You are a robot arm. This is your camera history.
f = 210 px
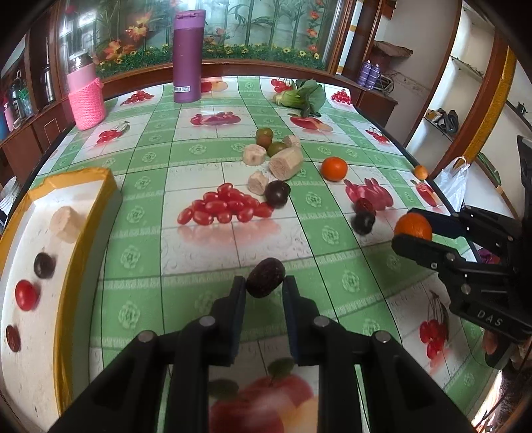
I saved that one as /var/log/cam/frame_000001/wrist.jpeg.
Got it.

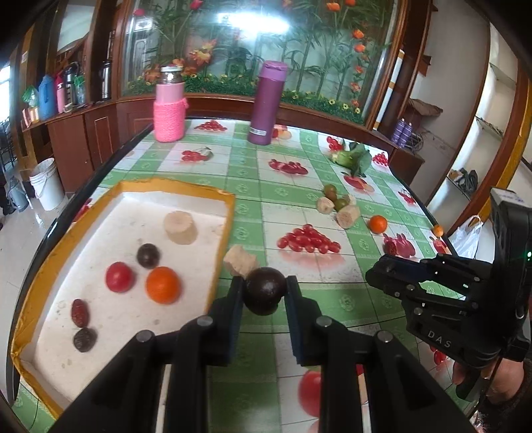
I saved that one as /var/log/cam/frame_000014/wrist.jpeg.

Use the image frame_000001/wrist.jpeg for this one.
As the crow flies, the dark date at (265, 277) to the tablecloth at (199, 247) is 77 mm.
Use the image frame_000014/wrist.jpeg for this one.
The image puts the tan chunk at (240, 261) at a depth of 117 mm.
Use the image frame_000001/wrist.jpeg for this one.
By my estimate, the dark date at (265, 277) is 120 mm from the camera.
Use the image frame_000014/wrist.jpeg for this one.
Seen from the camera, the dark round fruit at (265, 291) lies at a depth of 109 mm.
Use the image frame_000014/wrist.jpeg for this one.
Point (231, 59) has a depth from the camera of 928 mm.
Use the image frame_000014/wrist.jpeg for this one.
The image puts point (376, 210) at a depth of 386 mm.
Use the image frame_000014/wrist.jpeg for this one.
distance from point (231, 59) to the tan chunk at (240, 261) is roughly 1349 mm
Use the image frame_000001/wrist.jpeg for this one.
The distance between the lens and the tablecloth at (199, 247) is 170 mm.
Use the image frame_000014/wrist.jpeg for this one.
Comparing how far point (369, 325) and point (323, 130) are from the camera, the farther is point (323, 130).
